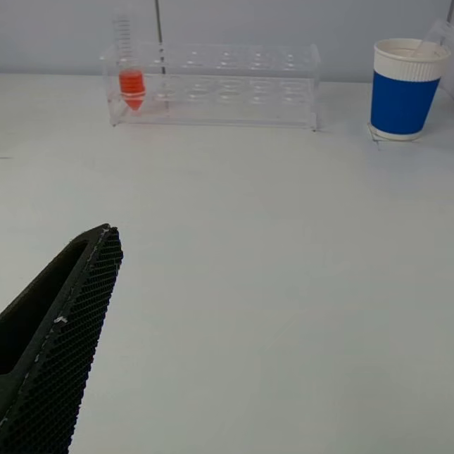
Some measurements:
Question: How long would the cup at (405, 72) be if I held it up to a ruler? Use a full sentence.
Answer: Tip to tip, the cup at (405, 72) measures about 109 millimetres.

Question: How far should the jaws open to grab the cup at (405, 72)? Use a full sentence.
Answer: In reality, the cup at (405, 72) is 62 millimetres wide.

